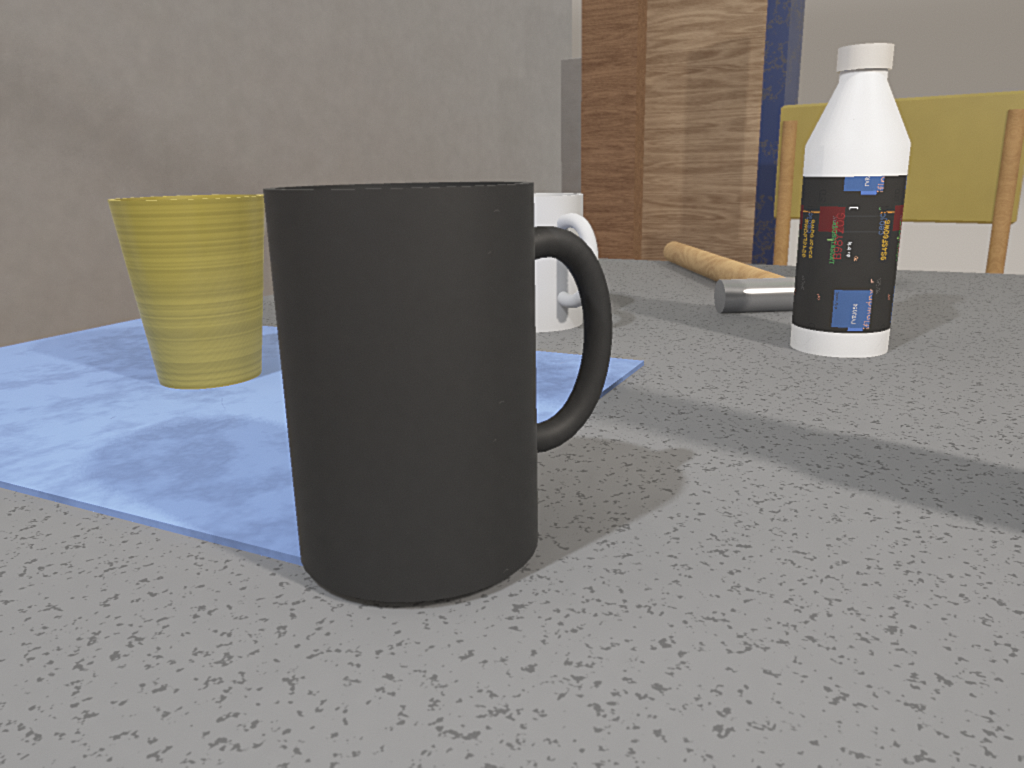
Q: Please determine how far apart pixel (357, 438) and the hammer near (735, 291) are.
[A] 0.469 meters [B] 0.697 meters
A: [A]
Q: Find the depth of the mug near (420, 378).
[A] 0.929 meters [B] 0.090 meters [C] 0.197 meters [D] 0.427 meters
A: [C]
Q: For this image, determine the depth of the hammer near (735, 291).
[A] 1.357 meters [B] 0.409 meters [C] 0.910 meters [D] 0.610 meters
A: [D]
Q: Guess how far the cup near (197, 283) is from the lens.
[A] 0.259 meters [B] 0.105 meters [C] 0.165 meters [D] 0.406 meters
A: [D]
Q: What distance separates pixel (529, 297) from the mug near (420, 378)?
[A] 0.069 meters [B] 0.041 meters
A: [B]
